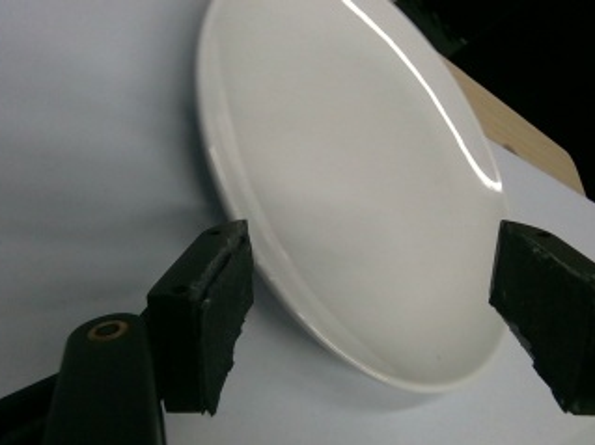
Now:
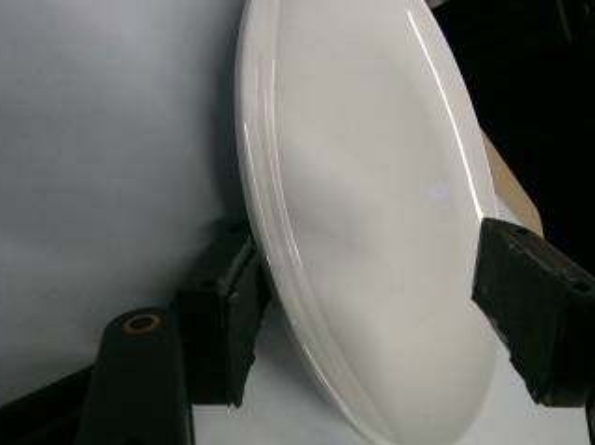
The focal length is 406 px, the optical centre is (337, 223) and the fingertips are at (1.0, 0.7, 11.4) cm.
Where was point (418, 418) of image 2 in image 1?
[427, 361]
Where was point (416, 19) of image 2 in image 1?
[372, 14]
